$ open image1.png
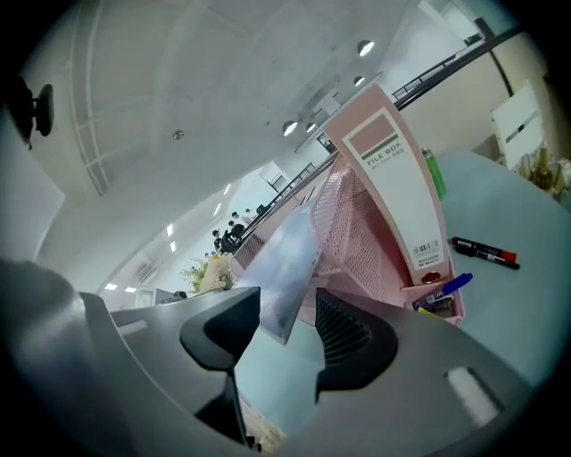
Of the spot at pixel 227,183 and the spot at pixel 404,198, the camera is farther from the spot at pixel 227,183.
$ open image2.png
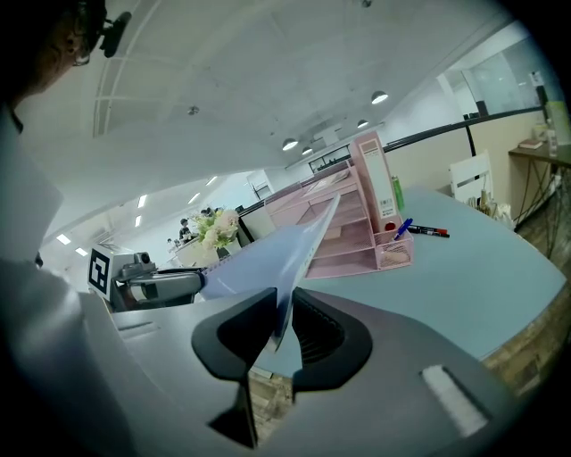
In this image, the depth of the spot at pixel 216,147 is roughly 291.1 cm.
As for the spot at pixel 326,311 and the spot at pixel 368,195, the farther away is the spot at pixel 368,195.
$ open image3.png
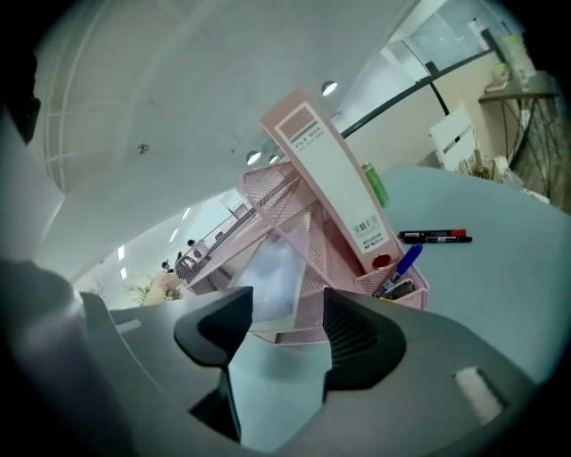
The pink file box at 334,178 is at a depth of 13.5 cm.
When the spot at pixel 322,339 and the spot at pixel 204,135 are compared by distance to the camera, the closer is the spot at pixel 322,339.
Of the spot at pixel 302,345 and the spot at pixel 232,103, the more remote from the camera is the spot at pixel 232,103.
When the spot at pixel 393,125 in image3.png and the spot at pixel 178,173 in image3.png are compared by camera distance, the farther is the spot at pixel 178,173 in image3.png.
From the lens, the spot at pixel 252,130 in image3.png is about 421.6 cm away.
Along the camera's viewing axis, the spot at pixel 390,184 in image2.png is 26.5 cm out.
